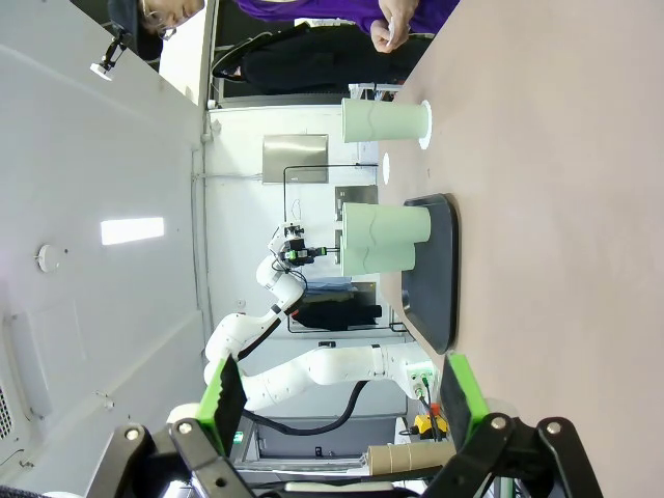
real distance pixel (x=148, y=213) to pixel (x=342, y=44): 214 cm
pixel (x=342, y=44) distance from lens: 208 cm
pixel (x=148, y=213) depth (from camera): 301 cm
